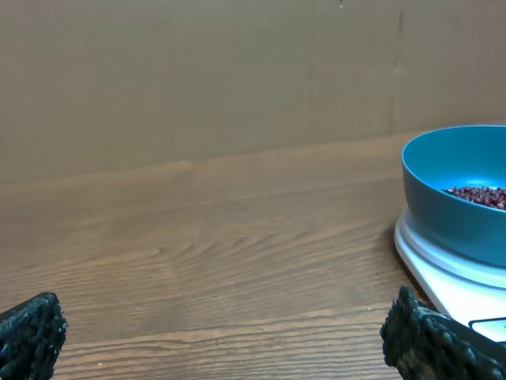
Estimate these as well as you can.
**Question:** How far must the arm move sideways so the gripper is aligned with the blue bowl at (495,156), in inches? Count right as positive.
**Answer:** 10.8

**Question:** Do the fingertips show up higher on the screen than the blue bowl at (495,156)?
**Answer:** no

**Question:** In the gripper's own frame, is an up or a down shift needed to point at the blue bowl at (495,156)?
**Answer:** down

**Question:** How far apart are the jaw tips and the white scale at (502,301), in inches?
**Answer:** 10.7

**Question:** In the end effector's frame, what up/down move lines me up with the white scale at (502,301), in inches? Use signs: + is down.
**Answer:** 4.7

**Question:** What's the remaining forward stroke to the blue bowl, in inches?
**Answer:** 10.3

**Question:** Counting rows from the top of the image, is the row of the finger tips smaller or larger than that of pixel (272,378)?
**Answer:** smaller

